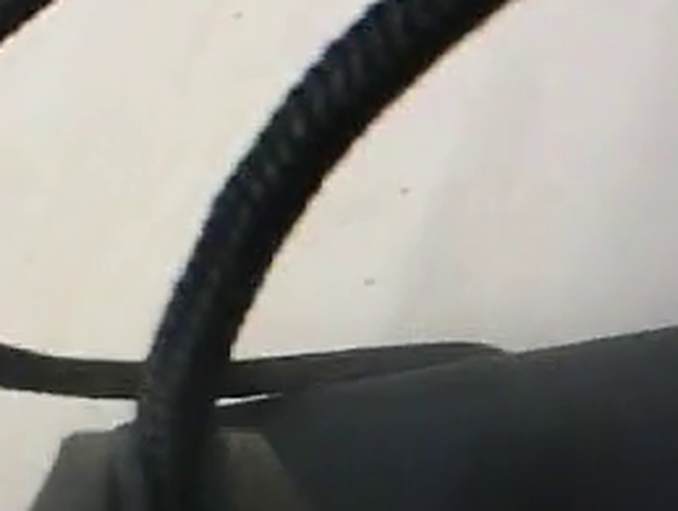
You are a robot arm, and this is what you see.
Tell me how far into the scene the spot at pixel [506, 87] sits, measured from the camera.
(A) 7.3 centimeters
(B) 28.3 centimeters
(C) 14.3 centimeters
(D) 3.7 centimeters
B

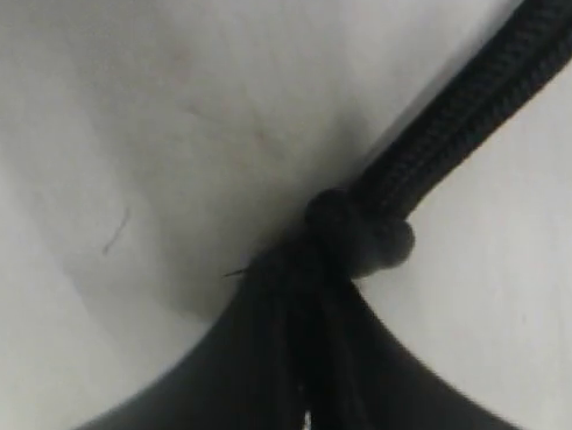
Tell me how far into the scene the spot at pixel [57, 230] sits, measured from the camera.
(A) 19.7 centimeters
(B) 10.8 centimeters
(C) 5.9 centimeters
B

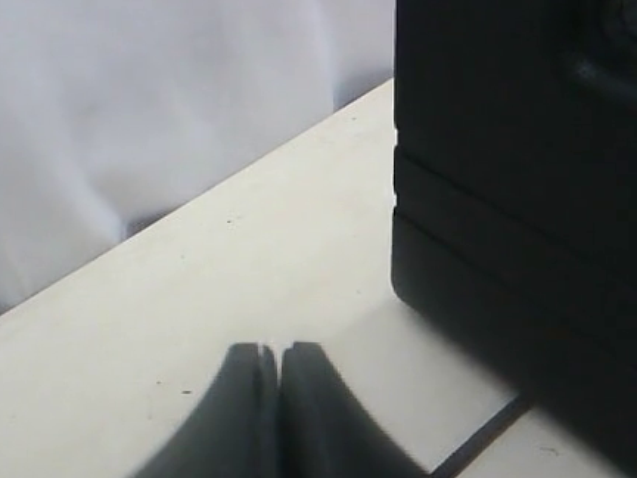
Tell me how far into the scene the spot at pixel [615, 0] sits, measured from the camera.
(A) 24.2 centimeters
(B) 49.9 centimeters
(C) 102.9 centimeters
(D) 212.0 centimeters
A

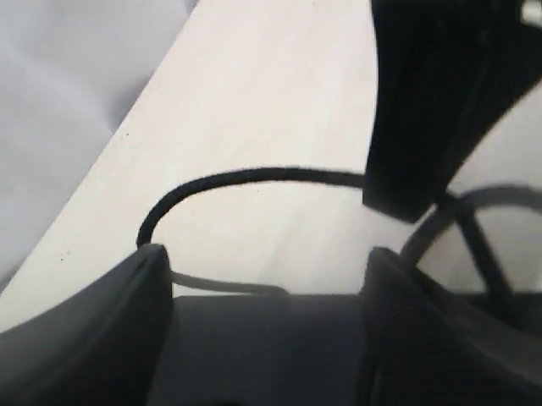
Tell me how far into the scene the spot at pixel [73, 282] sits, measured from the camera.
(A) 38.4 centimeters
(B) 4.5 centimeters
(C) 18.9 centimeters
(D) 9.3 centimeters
A

